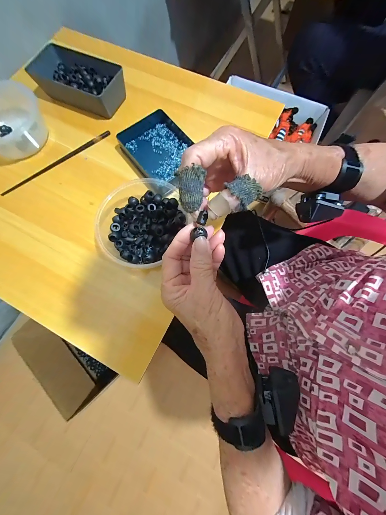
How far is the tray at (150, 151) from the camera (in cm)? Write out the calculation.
Opposite edges: (129, 127), (177, 185)
True span ~ 14.4 cm
Apparent span = sqrt((177 - 129)**2 + (185 - 127)**2) = 75 px
Focal length ~ 200 px
Distance from the camera = focal length * true span / apparent span = 200 * 14.4 / 75 = 38.4 cm
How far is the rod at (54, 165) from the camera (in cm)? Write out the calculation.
Opposite edges: (2, 195), (109, 132)
True span ~ 24.4 cm
Apparent span = sqrt((109 - 2)**2 + (195 - 132)**2) = 124 px
Distance from the camera = focal length * true span / apparent span = 200 * 24.4 / 124 = 39.4 cm
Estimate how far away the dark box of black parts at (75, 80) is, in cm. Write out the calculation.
Opposite edges: (26, 65), (125, 99)
True span ~ 22.0 cm
Apparent span = sqrt((125 - 26)**2 + (99 - 65)**2) = 105 px
Distance from the camera = focal length * true span / apparent span = 200 * 22.0 / 105 = 41.9 cm
